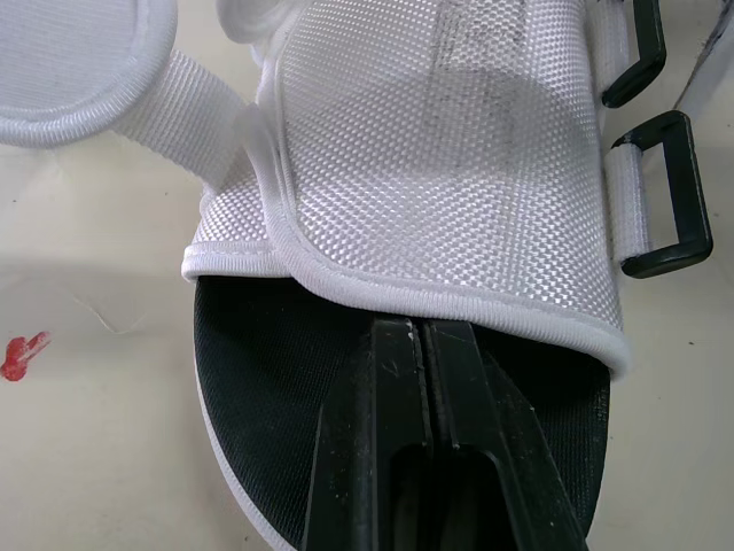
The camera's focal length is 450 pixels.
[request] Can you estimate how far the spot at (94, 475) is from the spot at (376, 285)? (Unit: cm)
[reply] approximately 8.4cm
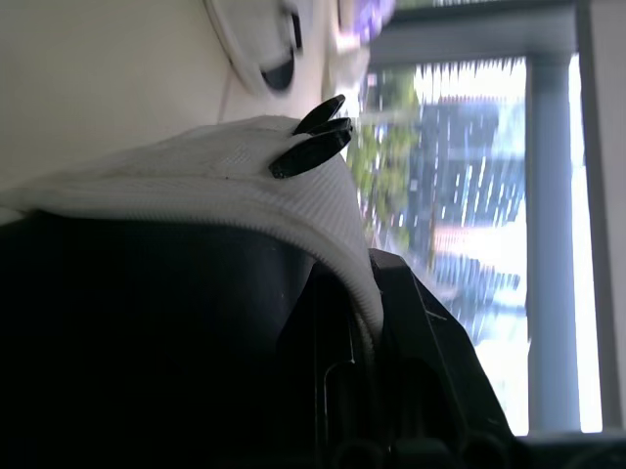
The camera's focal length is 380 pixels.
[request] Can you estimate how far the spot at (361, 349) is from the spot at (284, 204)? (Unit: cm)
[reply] approximately 2.7cm
